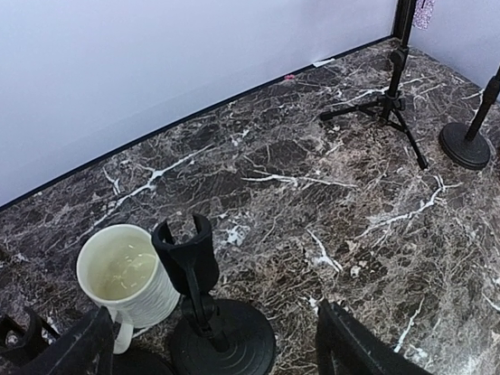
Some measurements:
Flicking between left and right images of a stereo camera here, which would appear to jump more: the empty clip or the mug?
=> the empty clip
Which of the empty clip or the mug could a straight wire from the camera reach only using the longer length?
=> the mug
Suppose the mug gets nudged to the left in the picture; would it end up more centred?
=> no
